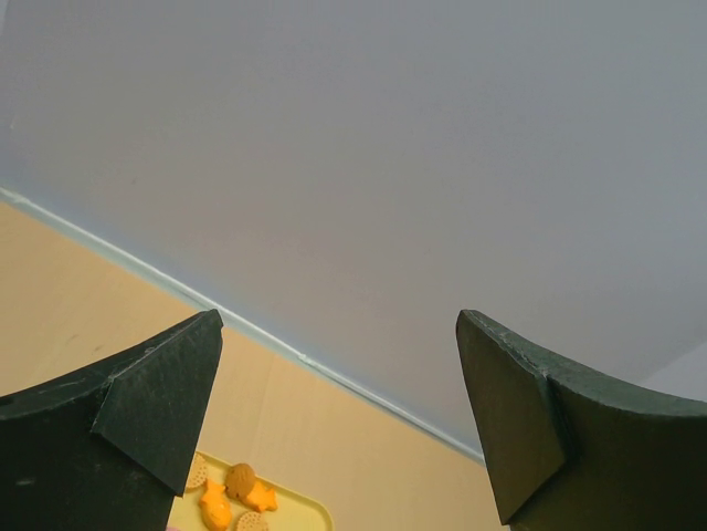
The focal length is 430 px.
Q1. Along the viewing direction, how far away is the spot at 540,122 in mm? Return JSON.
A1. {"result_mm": 592}

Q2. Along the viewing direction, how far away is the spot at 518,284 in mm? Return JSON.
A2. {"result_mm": 745}

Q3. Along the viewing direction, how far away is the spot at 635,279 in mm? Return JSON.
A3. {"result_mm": 728}

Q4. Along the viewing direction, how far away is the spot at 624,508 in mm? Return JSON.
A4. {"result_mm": 64}

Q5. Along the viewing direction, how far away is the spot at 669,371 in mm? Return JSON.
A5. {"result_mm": 831}

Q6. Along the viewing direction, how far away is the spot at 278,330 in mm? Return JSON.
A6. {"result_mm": 822}

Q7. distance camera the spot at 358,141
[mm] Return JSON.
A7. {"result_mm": 618}

